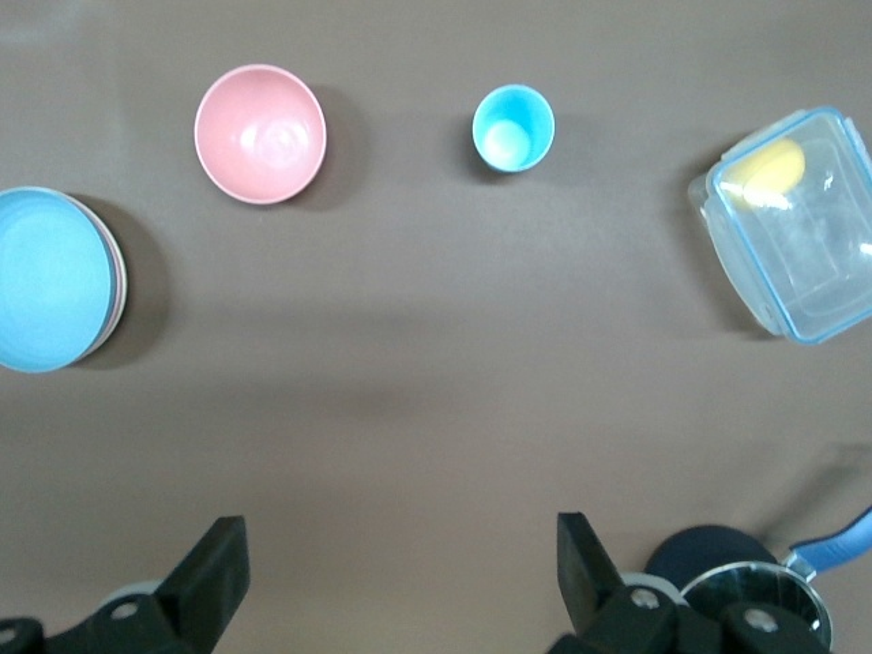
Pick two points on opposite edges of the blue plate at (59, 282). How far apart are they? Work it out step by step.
Physical span ≈ 18.8 cm
Edge pixels: (58, 194), (58, 368)
Apparent span = 368 - 194 = 174 px
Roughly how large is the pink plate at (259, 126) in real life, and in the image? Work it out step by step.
Physical span ≈ 13.6 cm
Edge pixels: (260, 64), (260, 203)
Apparent span = 203 - 64 = 139 px
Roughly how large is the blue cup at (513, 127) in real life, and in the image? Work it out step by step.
Physical span ≈ 9.2 cm
Edge pixels: (513, 85), (513, 172)
Apparent span = 172 - 85 = 87 px
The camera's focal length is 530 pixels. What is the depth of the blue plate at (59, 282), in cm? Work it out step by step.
Distance = focal length · physical span / apparent span = 530 · 18.8 / 174 = 57.3 cm
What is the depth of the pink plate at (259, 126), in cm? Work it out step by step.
Distance = focal length · physical span / apparent span = 530 · 13.6 / 139 = 51.9 cm
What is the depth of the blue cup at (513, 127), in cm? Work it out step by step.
Distance = focal length · physical span / apparent span = 530 · 9.2 / 87 = 56.0 cm
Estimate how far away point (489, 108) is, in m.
0.52
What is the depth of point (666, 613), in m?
0.10
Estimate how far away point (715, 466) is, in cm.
60.6
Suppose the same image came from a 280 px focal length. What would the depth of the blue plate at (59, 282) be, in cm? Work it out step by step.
Distance = focal length · physical span / apparent span = 280 · 18.8 / 174 = 30.3 cm
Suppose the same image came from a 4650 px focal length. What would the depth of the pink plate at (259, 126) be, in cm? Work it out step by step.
Distance = focal length · physical span / apparent span = 4650 · 13.6 / 139 = 455.0 cm
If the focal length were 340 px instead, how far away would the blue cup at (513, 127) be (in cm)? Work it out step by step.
Distance = focal length · physical span / apparent span = 340 · 9.2 / 87 = 36.0 cm
